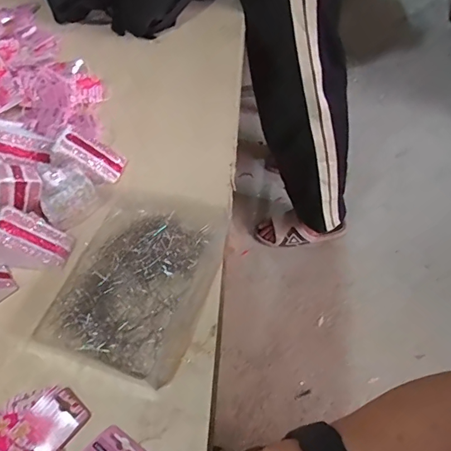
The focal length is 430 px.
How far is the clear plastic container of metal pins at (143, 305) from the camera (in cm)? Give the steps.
Edge pixels: (166, 199), (100, 365)
Actual size ≈ 21.1 cm
Apparent size = √((166 - 100)² + (365 - 199)²) = 179 px
Distance = focal length · actual size / apparent size = 430 · 21.1 / 179 = 50.7 cm
